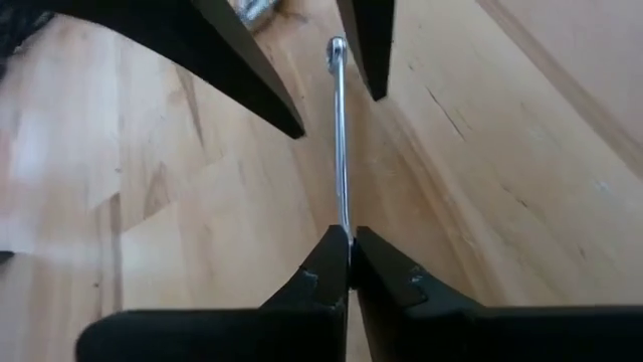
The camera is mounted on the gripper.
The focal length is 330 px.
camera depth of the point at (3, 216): 28.8 cm.
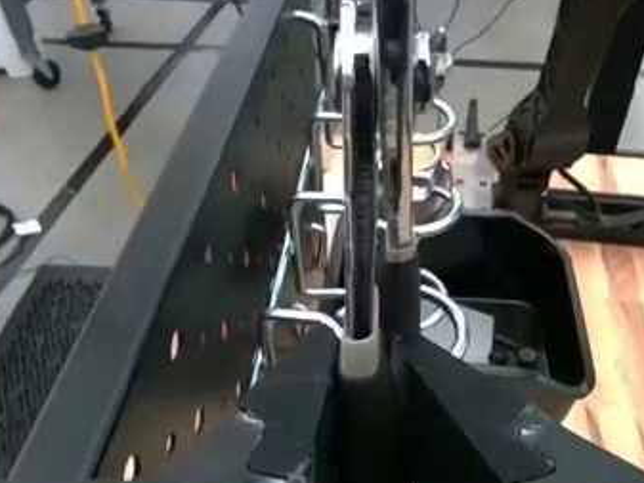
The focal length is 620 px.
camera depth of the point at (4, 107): 273.0 cm.
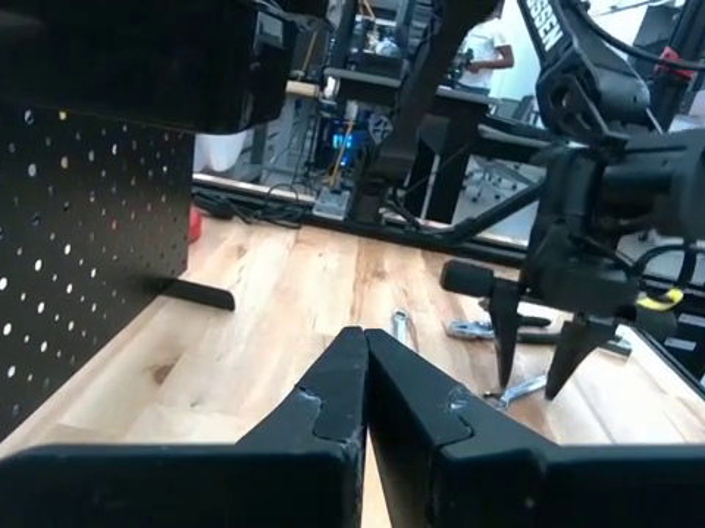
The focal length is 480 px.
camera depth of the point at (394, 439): 7.7 cm.
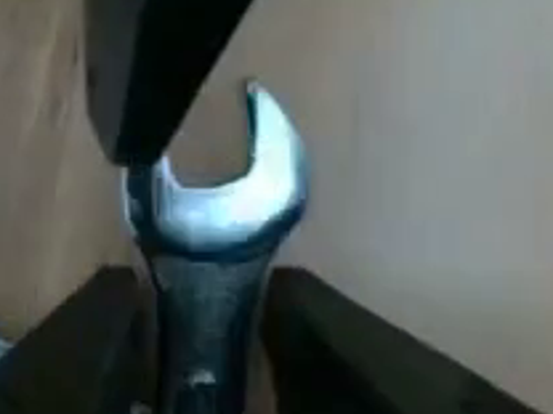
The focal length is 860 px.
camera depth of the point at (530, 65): 10.5 cm.
